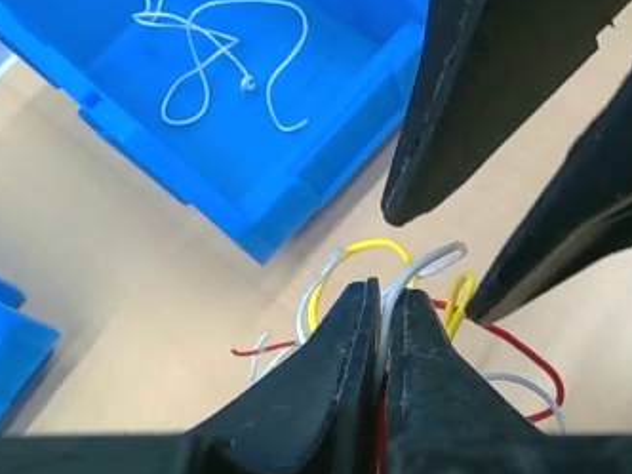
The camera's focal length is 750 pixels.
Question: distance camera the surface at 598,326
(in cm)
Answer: 32.4 cm

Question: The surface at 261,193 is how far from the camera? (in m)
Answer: 0.351 m

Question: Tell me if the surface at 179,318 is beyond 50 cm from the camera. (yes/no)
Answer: No

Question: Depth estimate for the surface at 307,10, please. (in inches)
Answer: 18.0 in

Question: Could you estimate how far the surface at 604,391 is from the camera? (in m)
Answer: 0.312 m

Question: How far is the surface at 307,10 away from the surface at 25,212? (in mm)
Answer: 212 mm

